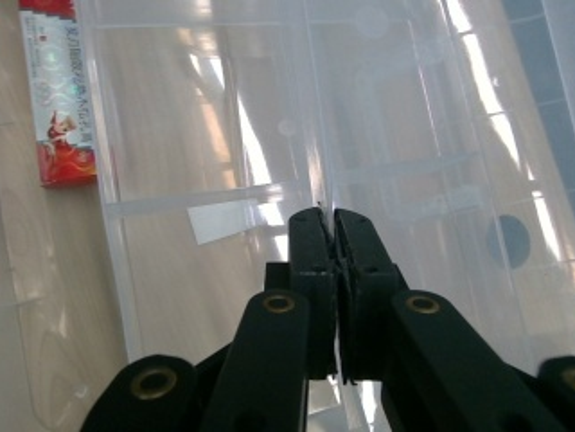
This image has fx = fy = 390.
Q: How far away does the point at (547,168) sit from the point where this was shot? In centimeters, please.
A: 35 centimeters.
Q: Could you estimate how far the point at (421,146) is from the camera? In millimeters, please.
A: 325 millimeters.
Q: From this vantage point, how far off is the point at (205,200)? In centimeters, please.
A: 29 centimeters.
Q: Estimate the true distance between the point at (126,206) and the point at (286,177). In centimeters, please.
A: 12 centimeters.
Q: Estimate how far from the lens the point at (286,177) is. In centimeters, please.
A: 30 centimeters.
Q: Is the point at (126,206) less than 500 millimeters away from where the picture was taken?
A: Yep.
